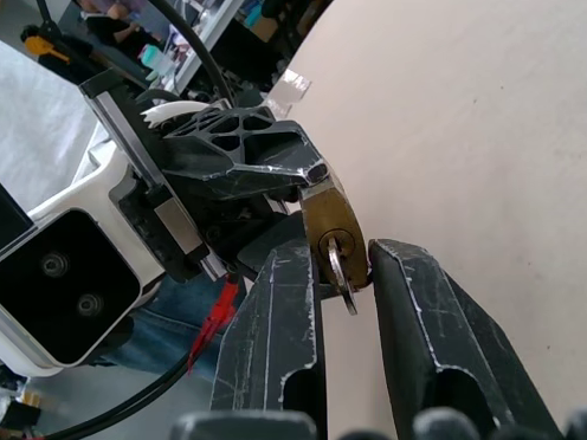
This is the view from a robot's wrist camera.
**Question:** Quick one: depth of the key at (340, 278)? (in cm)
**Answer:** Approximately 10.0 centimetres.

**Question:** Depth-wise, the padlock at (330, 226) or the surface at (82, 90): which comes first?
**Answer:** The padlock at (330, 226).

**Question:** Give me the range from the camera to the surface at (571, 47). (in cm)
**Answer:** Approximately 23.5 centimetres.

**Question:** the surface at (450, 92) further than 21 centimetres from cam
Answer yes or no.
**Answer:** Yes.

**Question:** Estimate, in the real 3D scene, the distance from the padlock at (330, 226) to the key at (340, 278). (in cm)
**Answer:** Approximately 1.1 centimetres.

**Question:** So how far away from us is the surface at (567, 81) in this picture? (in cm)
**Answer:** Approximately 22.5 centimetres.

